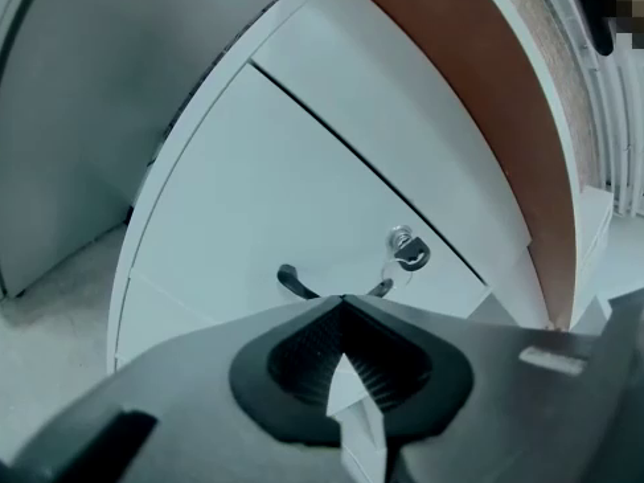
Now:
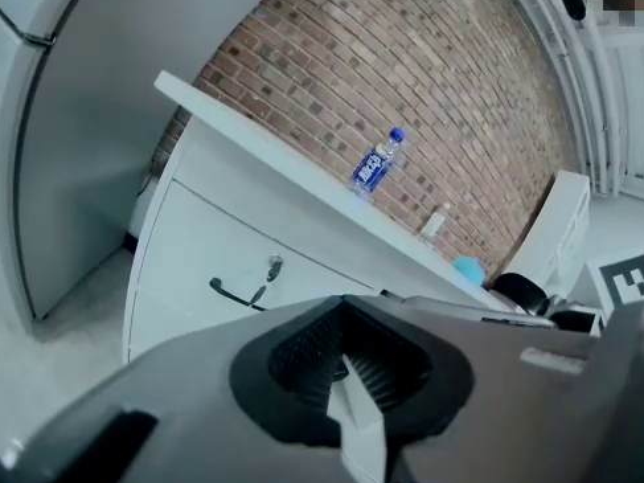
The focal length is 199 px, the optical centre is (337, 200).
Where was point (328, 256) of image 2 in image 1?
[466, 236]
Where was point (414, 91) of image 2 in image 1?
hidden
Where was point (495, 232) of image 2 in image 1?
hidden
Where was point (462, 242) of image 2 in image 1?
hidden
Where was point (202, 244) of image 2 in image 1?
[281, 198]
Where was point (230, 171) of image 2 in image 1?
[370, 66]
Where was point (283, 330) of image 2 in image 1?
on the gripper
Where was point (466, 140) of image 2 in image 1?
hidden
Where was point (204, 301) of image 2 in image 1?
[255, 308]
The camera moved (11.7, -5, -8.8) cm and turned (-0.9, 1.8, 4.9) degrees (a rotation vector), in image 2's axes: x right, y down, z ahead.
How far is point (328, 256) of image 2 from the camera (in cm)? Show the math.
In image 1: (466, 236)
Lens distortion: too large to triangulate
Depth ≈ 24.1 cm
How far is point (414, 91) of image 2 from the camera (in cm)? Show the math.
In image 1: hidden, so can't triangulate
Depth ≈ 74.6 cm
